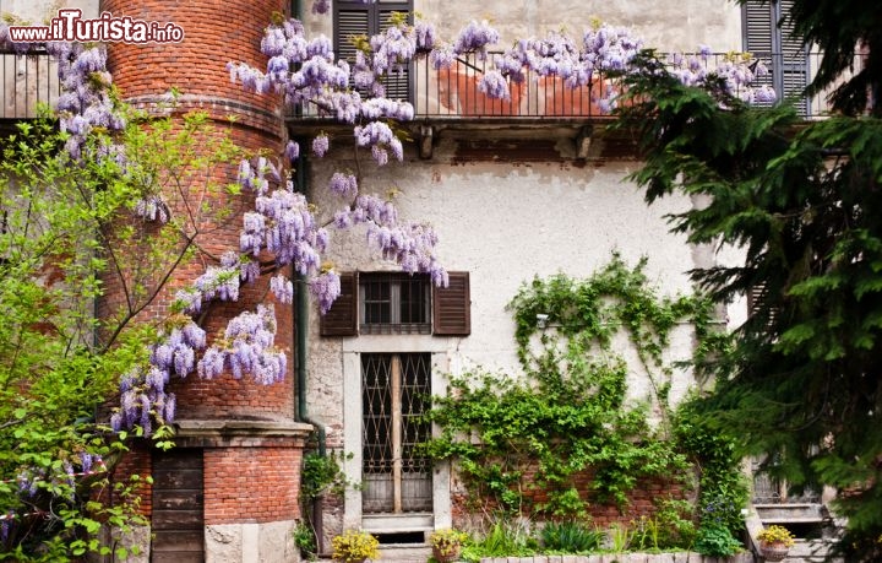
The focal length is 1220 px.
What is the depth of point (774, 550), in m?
13.586
